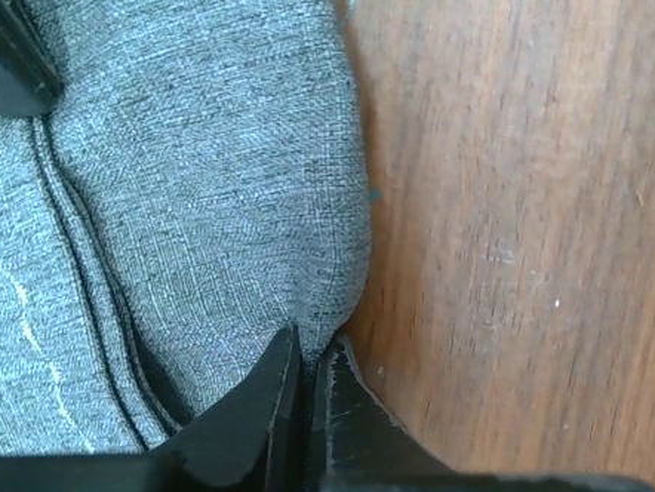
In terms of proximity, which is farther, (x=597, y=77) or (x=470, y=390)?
(x=470, y=390)

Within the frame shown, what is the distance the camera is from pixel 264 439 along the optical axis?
0.081 m

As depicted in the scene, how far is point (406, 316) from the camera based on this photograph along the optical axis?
0.149 m

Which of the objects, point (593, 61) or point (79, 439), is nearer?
point (593, 61)

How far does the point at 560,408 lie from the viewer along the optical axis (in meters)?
0.150

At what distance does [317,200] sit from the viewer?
132 millimetres

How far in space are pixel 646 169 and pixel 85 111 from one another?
5.19 inches

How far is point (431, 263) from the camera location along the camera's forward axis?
0.144m

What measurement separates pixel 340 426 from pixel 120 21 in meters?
0.102

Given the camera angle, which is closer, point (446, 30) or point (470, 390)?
point (446, 30)

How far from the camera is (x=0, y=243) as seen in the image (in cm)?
14.4

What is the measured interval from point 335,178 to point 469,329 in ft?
0.174

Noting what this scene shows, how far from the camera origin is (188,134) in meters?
0.134

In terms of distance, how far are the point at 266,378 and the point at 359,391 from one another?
18mm

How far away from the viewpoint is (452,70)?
5.22 inches

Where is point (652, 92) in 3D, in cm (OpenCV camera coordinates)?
(7.4, -3.5, 12.8)

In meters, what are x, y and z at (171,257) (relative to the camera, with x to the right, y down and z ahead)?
(-0.038, 0.003, 0.141)

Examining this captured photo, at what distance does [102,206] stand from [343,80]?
0.066 m

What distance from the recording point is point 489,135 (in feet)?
0.443

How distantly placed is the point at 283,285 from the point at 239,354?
2.2 cm

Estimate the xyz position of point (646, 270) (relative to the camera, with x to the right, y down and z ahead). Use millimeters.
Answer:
(78, 6, 138)
